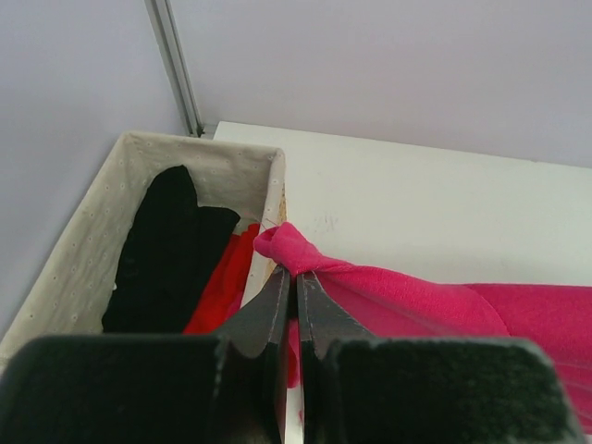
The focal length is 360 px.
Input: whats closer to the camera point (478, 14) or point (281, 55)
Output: Point (478, 14).
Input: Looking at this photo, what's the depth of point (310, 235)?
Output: About 662 mm.
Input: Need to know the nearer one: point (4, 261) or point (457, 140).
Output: Point (4, 261).
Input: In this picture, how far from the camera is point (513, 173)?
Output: About 748 mm.
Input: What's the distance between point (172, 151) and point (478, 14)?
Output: About 512 mm.
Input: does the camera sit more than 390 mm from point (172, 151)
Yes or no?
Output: Yes.
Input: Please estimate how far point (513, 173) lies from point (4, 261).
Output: About 862 mm.
